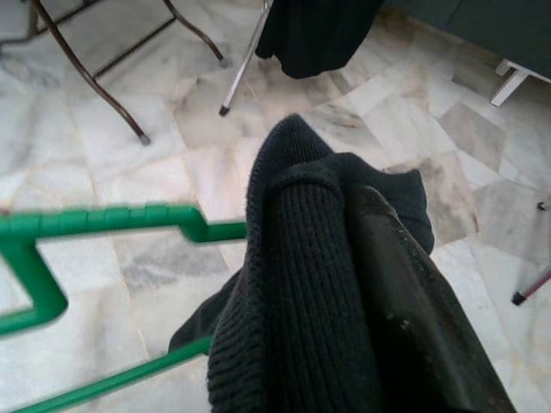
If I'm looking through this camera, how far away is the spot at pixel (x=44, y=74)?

Approx. 45.8 inches

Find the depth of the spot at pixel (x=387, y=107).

Approx. 54.5 inches

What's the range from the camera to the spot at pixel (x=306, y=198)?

Approx. 2.7 inches

